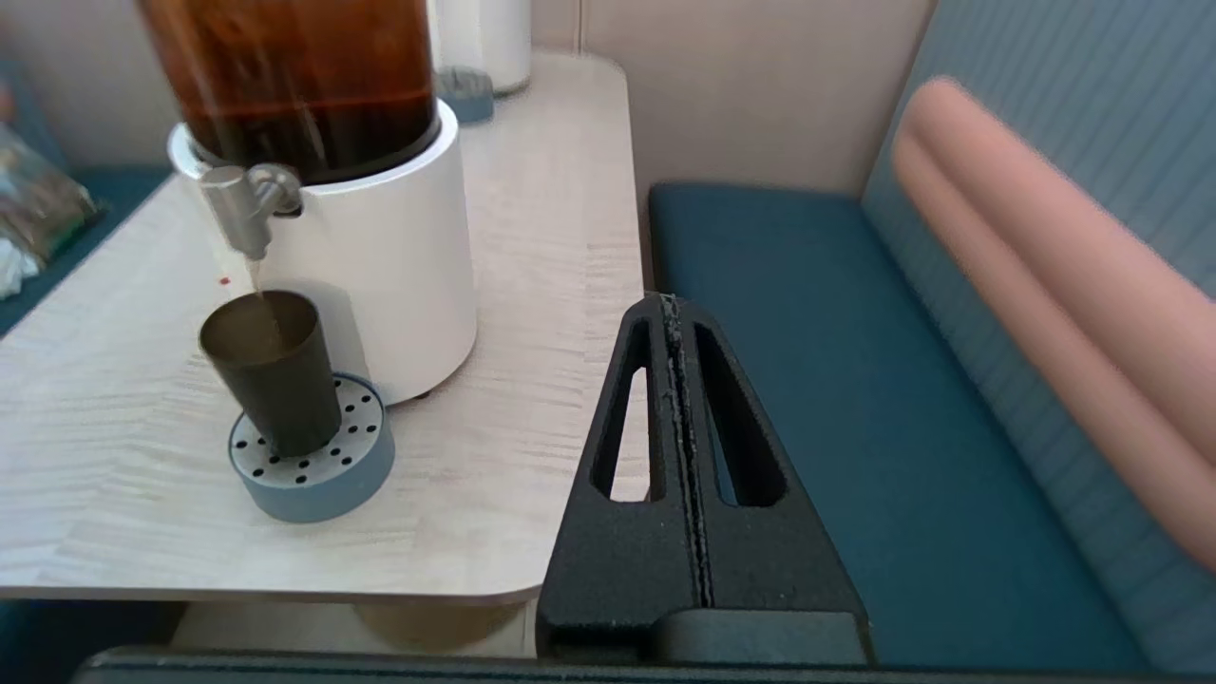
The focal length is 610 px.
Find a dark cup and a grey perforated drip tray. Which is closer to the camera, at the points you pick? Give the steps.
Dark cup: at (270, 373), depth ≈ 41.1 cm
Grey perforated drip tray: at (313, 469), depth ≈ 46.9 cm
Depths: 41.1 < 46.9
Closer to the camera: dark cup
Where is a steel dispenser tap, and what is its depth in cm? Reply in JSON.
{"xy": [246, 203], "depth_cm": 37.1}
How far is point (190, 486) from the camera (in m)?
0.50
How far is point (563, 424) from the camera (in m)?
0.58
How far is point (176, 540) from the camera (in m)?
0.47
